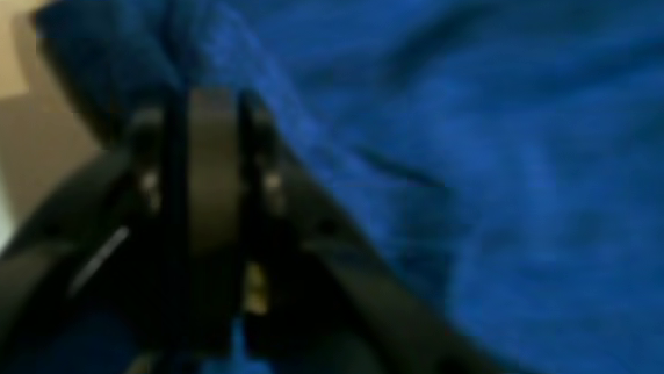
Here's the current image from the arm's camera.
camera distance difference the t-shirt at (546,91) vs the point at (35,164): 4.7 centimeters
est. distance the point at (570,116) to the t-shirt at (546,91): 1.1 centimeters
lens-to-point at (610,189) distance: 19.8 centimeters
the point at (651,241) z distance from camera: 20.2 centimeters
measured depth of the point at (200,313): 10.0 centimeters
camera proximity the point at (570,116) vs the point at (124,41): The point at (124,41)
